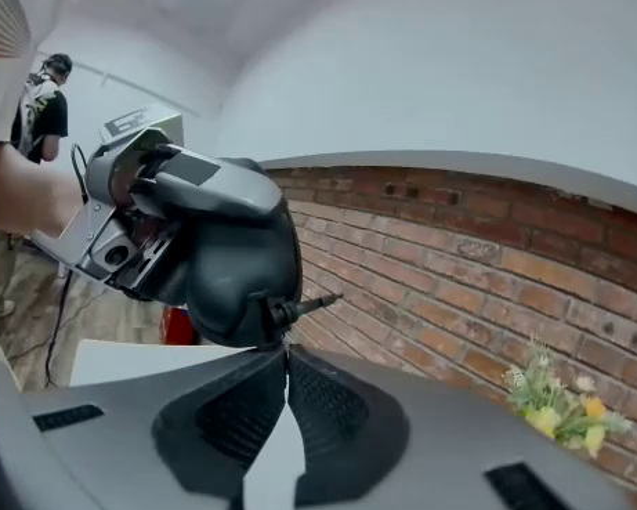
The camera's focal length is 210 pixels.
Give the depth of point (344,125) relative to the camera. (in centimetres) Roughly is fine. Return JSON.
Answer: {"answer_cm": 61}
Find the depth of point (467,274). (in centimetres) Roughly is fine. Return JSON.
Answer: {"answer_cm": 45}
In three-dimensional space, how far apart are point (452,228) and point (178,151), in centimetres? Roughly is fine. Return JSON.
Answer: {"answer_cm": 58}
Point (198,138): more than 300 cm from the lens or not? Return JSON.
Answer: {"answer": false}
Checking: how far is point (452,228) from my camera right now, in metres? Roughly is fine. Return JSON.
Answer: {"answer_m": 0.49}
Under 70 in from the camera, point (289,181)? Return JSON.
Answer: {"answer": true}
